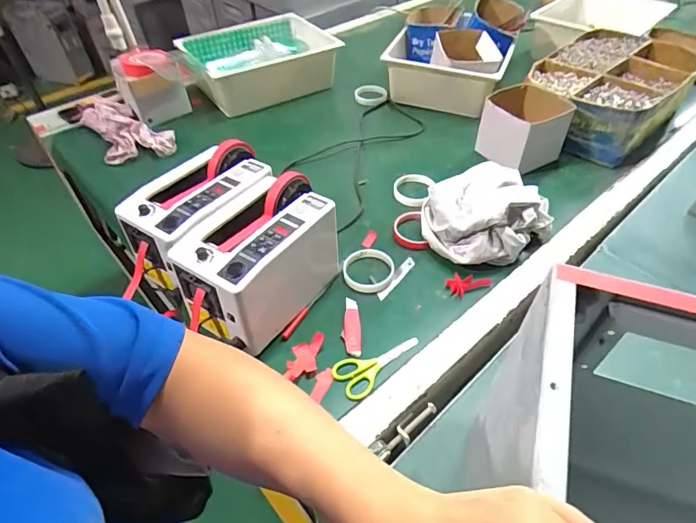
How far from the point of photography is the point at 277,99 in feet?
3.953

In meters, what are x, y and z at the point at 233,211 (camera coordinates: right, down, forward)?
(-0.166, -0.073, 0.650)

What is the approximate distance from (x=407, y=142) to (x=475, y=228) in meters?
0.383

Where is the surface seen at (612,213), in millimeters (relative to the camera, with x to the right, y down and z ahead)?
(498, -91, 844)

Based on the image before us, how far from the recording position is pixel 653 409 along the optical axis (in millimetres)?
400

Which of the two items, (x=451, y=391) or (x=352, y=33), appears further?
(x=352, y=33)

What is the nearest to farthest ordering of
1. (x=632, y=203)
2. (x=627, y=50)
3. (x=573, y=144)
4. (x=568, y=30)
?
(x=632, y=203)
(x=573, y=144)
(x=627, y=50)
(x=568, y=30)

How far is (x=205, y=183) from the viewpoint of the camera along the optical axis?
26.54 inches

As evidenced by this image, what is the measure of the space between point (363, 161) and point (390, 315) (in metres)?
0.438

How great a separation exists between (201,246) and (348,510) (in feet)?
1.444

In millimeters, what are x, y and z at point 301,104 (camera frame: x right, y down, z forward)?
(-120, -410, 1167)

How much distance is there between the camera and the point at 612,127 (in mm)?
892

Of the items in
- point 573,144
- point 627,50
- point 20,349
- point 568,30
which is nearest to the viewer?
point 20,349

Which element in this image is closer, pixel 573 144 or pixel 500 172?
pixel 500 172

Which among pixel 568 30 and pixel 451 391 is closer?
pixel 451 391

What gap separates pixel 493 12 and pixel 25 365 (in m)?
1.314

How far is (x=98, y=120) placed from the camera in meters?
1.041

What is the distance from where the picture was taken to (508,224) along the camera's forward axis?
0.715 metres

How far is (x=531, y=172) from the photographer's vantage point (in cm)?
92.9

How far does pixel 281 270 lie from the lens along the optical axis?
73.7cm

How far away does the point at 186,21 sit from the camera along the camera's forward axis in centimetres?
243.2

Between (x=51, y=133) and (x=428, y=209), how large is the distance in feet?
3.054

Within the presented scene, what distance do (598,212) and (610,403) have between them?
1.735ft
